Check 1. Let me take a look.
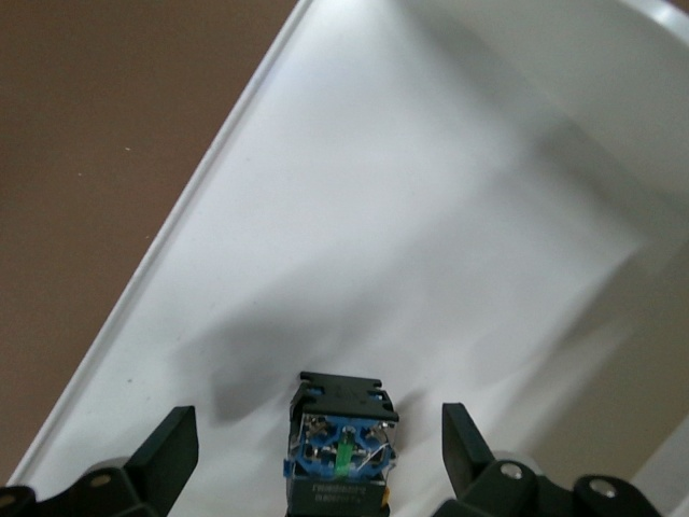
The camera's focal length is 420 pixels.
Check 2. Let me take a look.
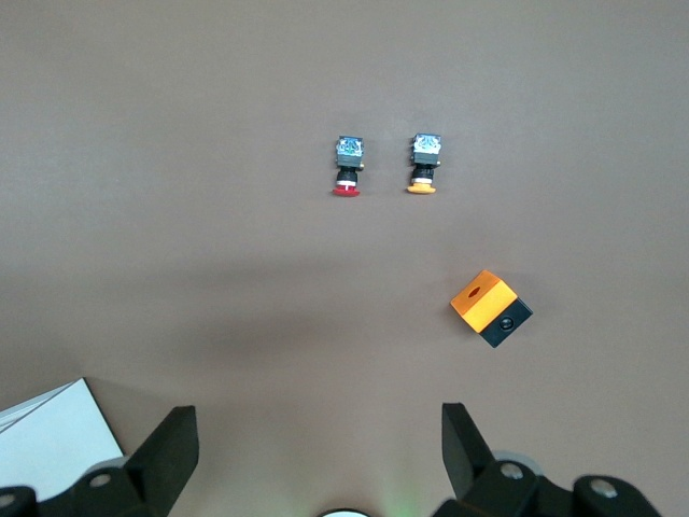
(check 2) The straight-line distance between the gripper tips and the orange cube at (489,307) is 0.44m.
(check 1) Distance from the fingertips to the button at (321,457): 0.03m.
